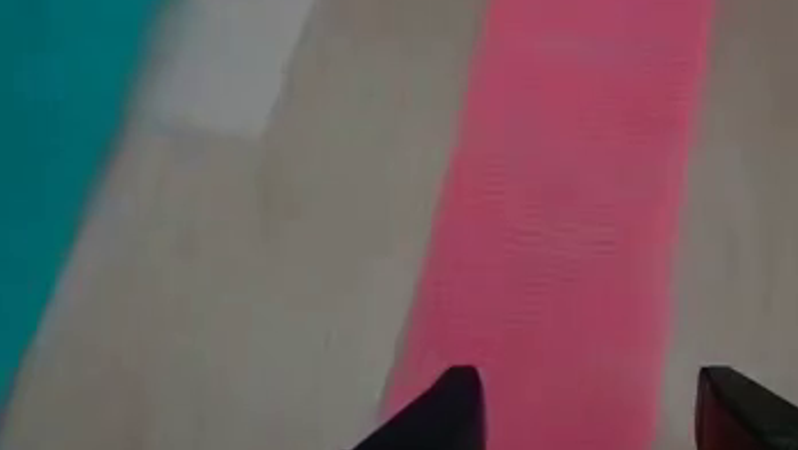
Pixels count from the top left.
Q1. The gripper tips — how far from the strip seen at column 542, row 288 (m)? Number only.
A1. 0.041

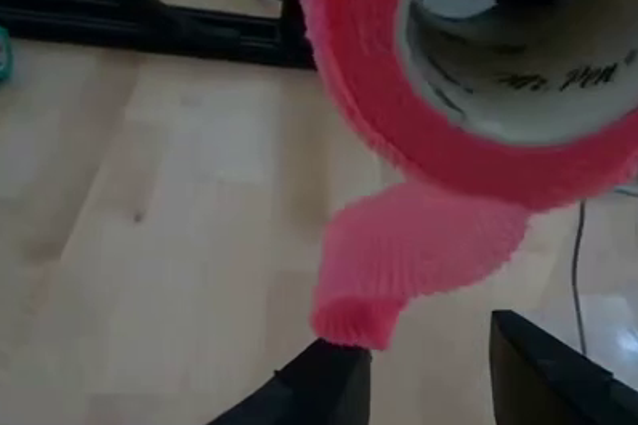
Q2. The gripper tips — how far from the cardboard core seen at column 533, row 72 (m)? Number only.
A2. 0.056

